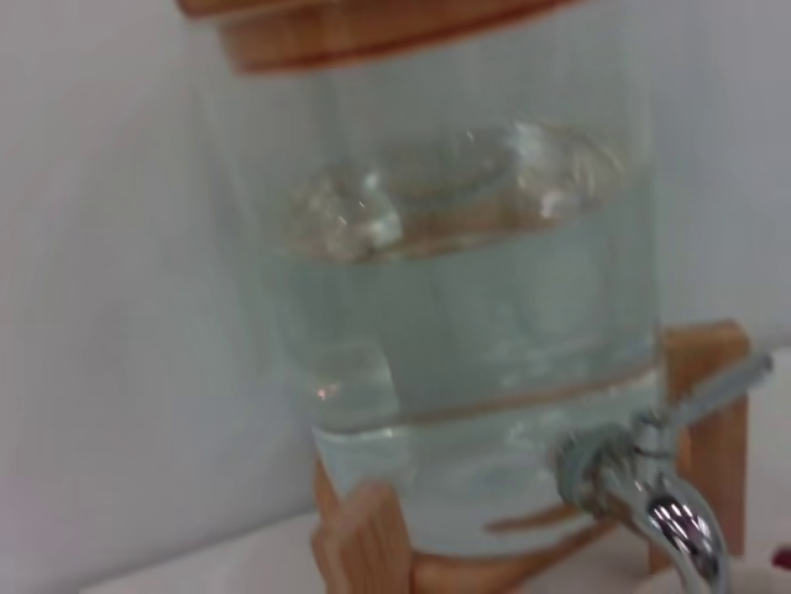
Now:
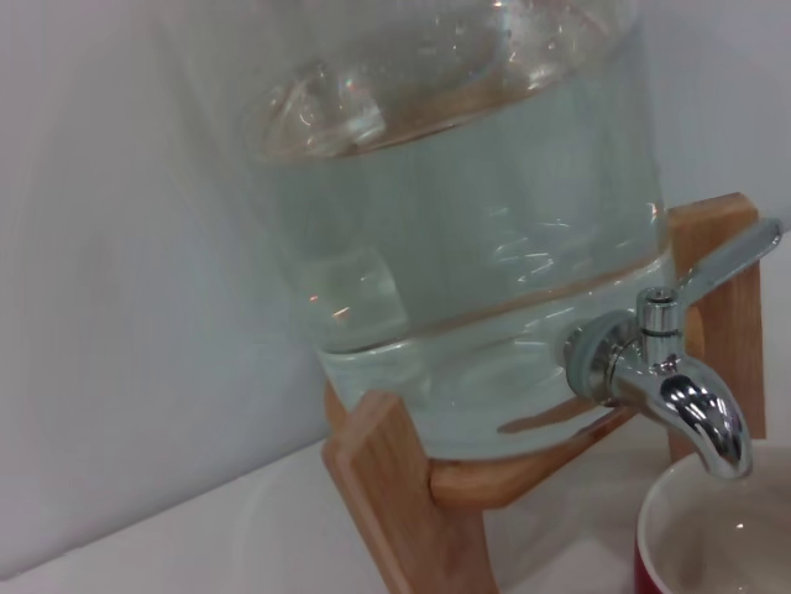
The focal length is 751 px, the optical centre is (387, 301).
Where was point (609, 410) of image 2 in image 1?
[595, 519]
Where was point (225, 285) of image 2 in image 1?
[226, 350]
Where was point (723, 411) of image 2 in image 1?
[705, 532]
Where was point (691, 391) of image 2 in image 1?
[675, 510]
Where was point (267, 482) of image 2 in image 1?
[246, 550]
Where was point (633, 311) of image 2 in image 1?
[625, 426]
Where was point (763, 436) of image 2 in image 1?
[740, 552]
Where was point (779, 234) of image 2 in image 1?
[769, 367]
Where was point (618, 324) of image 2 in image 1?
[610, 438]
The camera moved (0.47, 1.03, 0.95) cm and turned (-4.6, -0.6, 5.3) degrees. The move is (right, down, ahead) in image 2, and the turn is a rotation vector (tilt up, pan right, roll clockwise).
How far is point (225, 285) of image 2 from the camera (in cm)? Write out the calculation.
Same point in image 1: (226, 350)
Lens distortion: small
Corrected for the turn = (226, 350) rotated by (4.6, 0.6, -5.3) degrees = (237, 304)
Shift in y = 304 − 285 = 19 px
Pixels from centre = 304 − 301 = 3 px
Depth = (focal length × move down − pixels from centre × move ahead) / shift = (751 × 1.03 − 3 × 0.95) / 19 = (773.53 − 2.85) / 19 = 770.68 / 19 = 40.6 cm
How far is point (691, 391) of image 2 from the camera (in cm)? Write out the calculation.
Same point in image 1: (675, 510)
Lens distortion: small
Corrected for the turn = (675, 510) rotated by (4.6, 0.6, -5.3) degrees = (694, 420)
Shift in y = 420 − 391 = 29 px
Pixels from centre = 420 − 301 = 119 px
Depth = (focal length × move down − pixels from centre × move ahead) / shift = (751 × 1.03 − 119 × 0.95) / 29 = (773.53 − 113.05) / 29 = 660.48 / 29 = 22.8 cm
